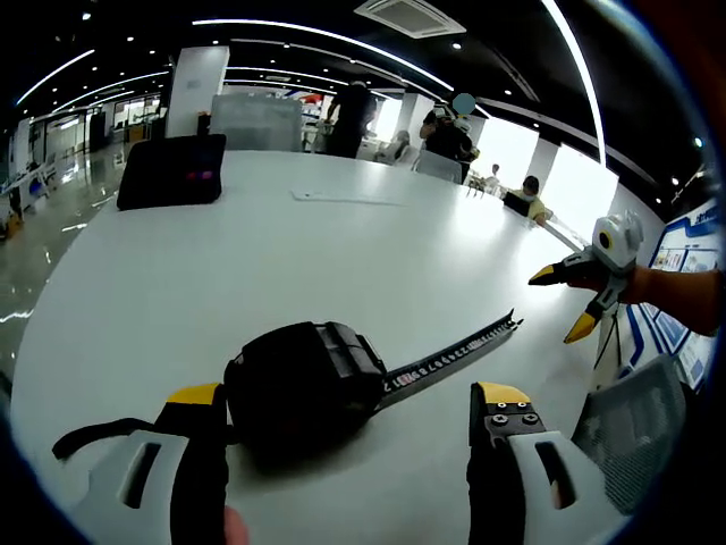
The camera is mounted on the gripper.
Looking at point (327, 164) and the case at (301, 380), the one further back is point (327, 164).
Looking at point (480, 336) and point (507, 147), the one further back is point (507, 147).
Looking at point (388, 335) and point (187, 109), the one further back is point (187, 109).
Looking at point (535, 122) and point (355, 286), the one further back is point (535, 122).
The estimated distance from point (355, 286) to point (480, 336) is 16 centimetres.
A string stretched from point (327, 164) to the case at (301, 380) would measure 90 centimetres.
